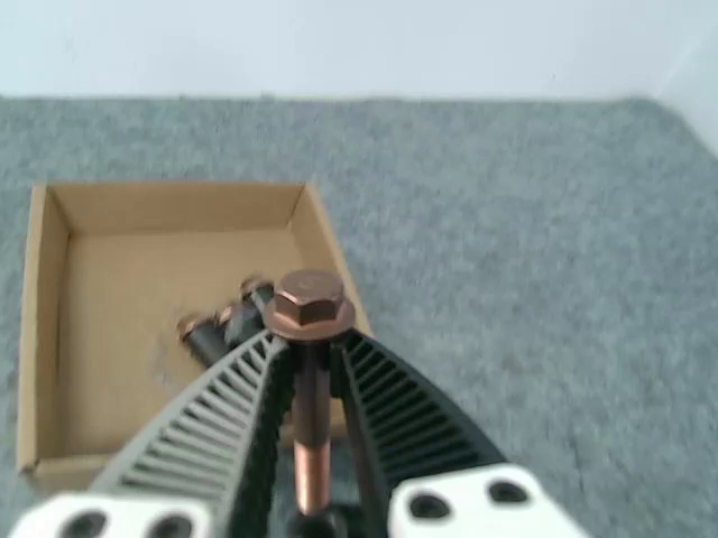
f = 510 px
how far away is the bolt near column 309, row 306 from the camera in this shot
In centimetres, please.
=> It's about 11.2 cm away.
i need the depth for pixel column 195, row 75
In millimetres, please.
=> That's 379 mm.
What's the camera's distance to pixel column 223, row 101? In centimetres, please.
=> About 39.4 cm from the camera.
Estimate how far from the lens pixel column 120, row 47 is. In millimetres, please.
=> Around 343 mm.
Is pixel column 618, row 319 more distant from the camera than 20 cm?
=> Yes.
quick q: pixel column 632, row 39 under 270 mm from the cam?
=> No.
